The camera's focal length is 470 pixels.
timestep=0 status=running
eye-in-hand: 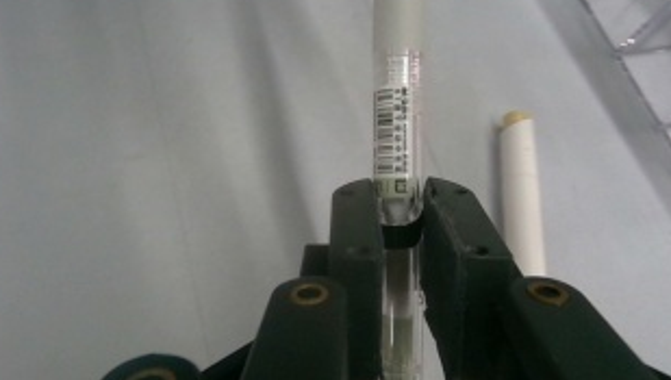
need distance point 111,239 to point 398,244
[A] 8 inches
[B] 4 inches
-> [B]
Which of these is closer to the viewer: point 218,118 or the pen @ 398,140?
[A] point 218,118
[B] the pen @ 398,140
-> [B]
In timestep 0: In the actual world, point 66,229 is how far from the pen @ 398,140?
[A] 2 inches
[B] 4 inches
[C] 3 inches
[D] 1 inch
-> [B]
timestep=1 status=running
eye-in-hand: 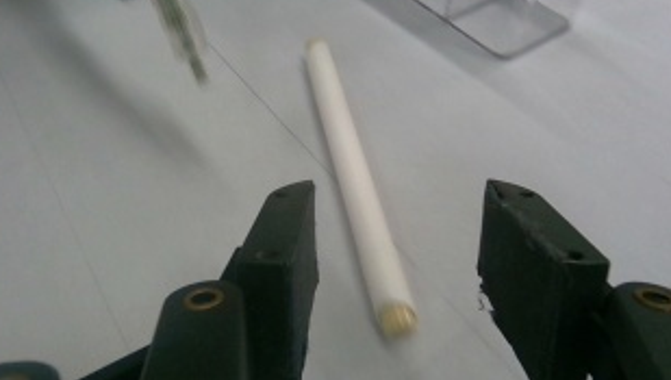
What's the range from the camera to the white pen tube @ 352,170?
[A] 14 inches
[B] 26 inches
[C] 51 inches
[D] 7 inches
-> [D]
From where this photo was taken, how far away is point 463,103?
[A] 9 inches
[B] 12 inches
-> [A]
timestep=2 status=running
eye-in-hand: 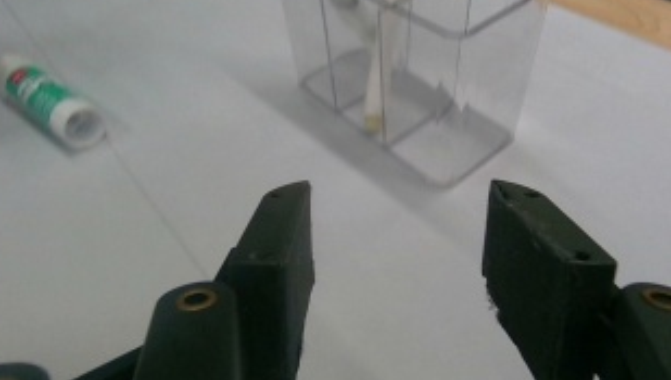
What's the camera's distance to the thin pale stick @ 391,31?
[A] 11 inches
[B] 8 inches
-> [B]
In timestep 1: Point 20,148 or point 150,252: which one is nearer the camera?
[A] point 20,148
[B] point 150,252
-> [B]
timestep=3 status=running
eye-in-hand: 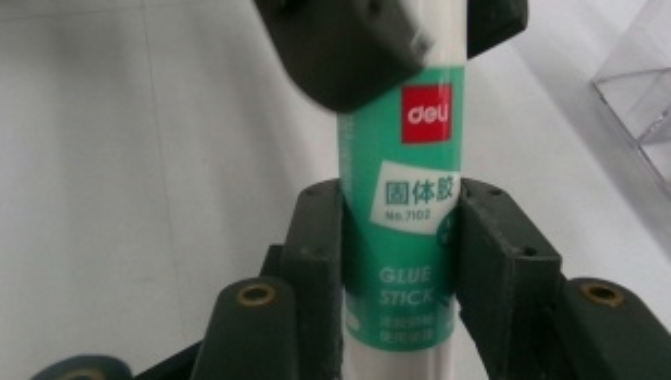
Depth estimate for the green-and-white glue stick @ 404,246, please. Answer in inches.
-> 3 inches
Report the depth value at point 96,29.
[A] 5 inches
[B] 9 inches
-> [B]
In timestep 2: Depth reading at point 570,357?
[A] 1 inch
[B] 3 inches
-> [B]
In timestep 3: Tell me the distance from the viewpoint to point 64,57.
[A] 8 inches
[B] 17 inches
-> [A]
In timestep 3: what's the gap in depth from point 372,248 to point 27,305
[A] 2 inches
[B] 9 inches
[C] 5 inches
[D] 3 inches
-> [D]
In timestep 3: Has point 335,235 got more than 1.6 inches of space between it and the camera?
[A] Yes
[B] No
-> [A]
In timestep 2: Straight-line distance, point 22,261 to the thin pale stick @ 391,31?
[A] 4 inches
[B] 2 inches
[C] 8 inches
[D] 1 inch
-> [C]
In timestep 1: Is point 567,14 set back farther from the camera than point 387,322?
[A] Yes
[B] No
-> [A]
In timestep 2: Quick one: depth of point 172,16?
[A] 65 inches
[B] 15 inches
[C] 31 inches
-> [B]
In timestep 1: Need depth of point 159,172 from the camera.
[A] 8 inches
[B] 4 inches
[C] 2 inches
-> [A]
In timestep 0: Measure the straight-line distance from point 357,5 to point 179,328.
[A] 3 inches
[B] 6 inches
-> [B]
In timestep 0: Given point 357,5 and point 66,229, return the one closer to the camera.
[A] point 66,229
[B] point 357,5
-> [A]
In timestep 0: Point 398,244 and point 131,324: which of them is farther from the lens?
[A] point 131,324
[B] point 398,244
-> [A]
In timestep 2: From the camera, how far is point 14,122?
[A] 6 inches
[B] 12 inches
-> [B]
